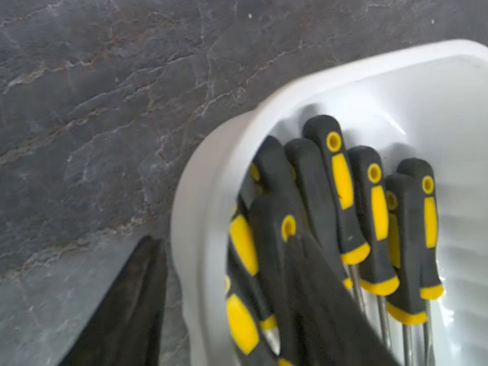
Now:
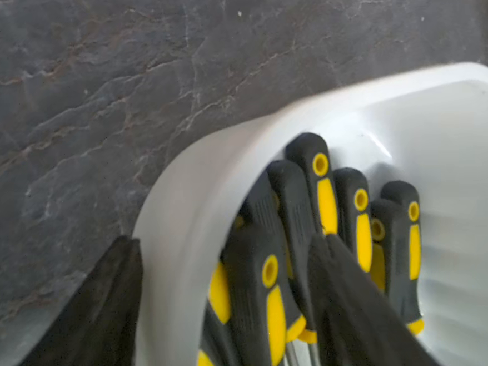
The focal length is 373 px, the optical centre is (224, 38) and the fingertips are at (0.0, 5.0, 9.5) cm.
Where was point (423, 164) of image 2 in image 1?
[437, 142]
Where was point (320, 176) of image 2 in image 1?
[334, 151]
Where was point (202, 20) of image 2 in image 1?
[216, 21]
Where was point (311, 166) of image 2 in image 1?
[325, 143]
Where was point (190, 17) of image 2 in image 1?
[205, 18]
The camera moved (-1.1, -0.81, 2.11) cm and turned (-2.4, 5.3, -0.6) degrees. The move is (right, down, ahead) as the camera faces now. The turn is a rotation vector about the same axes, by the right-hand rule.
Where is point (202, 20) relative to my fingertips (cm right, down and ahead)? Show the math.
Same point in image 1: (216, 21)
Lens distortion: small
With the camera's turn undone = (216, 21) rotated by (2.4, -5.3, 0.6) degrees = (182, 5)
Parallax in x = 182 − 202 = -20 px
Pixels from centre = 182 − 224 = -42 px
Depth = (focal length × move right − pixels from centre × move ahead) ÷ parallax = (373 × (-1.1) − (-42) × 2.11) ÷ (-20) = (-410.3 − (-88.62)) ÷ (-20) = -321.68 ÷ (-20) = 16.1 cm
Right of the camera = (x − centre x) × depth ÷ focal length = (202 − 224) × 16.1 ÷ 373 = -0.9 cm
Down from the camera = (y − centre y) × depth ÷ focal length = (20 − 38) × 16.1 ÷ 373 = -0.8 cm
Offset = (right, down, depth) − fingertips = (-0.9, -0.8, 16.1) − (0.0, 5.0, 9.5) = (-0.9, -5.8, 6.6) cm
If I closed now, would that point be between the fingertips? no
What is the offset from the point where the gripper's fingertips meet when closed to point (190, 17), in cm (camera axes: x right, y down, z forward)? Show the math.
Same point in image 1: (205, 18)
Lens distortion: small
With the camera's turn undone = (205, 18) rotated by (2.4, -5.3, 0.6) degrees = (170, 2)
Parallax in x = 170 − 190 = -20 px
Pixels from centre = 170 − 224 = -54 px
Depth = (focal length × move right − pixels from centre × move ahead) ÷ parallax = (373 × (-1.1) − (-54) × 2.11) ÷ (-20) = (-410.3 − (-113.94)) ÷ (-20) = -296.36 ÷ (-20) = 14.8 cm
Right of the camera = (x − centre x) × depth ÷ focal length = (190 − 224) × 14.8 ÷ 373 = -1.3 cm
Down from the camera = (y − centre y) × depth ÷ focal length = (17 − 38) × 14.8 ÷ 373 = -0.8 cm
Offset = (right, down, depth) − fingertips = (-1.3, -0.8, 14.8) − (0.0, 5.0, 9.5) = (-1.3, -5.8, 5.3) cm
If I closed now, would that point be between the fingertips? no
